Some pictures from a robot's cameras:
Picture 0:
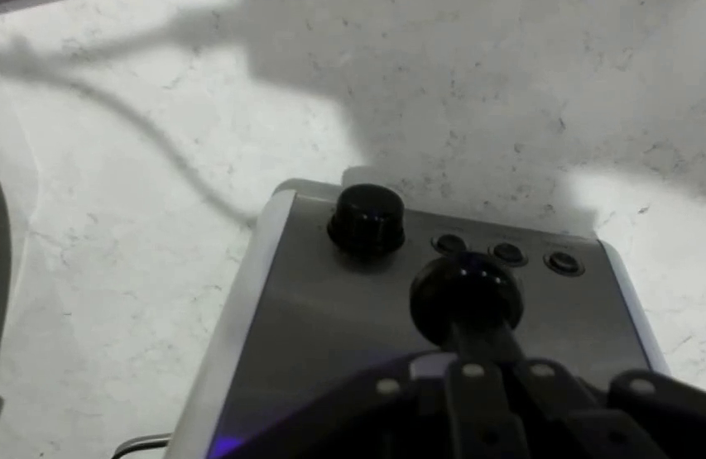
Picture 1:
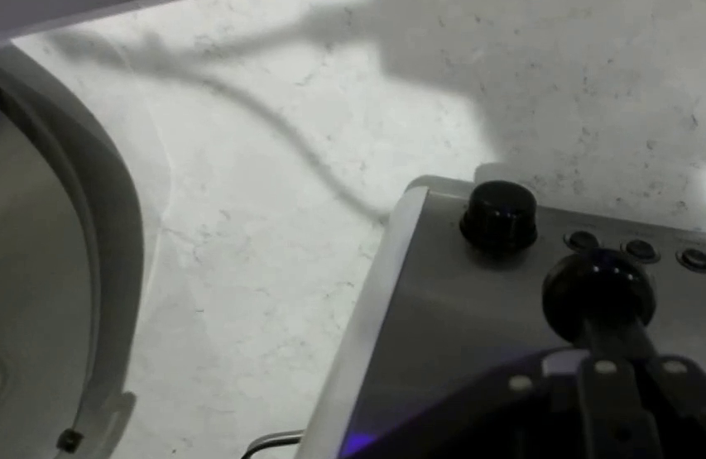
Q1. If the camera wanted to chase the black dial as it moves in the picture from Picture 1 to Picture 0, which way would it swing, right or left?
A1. Left.

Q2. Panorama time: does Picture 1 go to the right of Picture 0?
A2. No.

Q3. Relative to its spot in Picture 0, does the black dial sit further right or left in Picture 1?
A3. Right.

